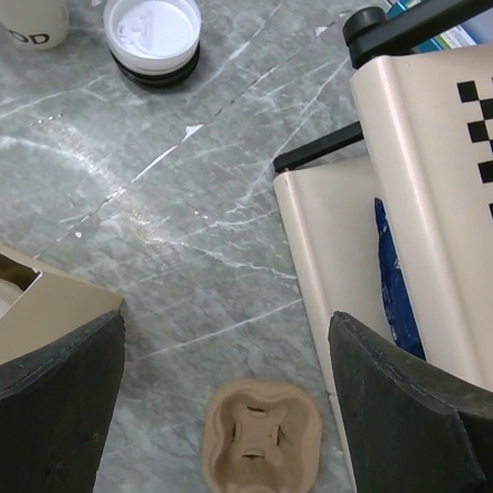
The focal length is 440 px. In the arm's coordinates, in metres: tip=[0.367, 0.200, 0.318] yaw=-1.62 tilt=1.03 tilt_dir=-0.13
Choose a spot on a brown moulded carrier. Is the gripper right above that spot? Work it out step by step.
Brown moulded carrier: at (263, 425)
Where the gripper would land: (203, 327)
Offset right in the picture ≈ 0.059 m
Offset up in the picture ≈ -0.095 m
Picture right, in the arm's axes = (cos(yaw), sin(yaw)) = (cos(-1.62), sin(-1.62)) = (-0.049, -0.999)
Picture up, in the arm's axes = (-sin(yaw), cos(yaw)) = (0.999, -0.049)
Move = offset right · picture right + offset up · picture up = 0.059 · (-0.049, -0.999) + (-0.095) · (0.999, -0.049) = (-0.098, -0.054) m
Target = tip + move = (0.367, 0.200) + (-0.098, -0.054) = (0.269, 0.146) m
Distance to move = √((-0.098)² + (-0.054)²) = 0.112 m
Lined up (within 0.02 m)? 0.112 ≥ 0.02, so no
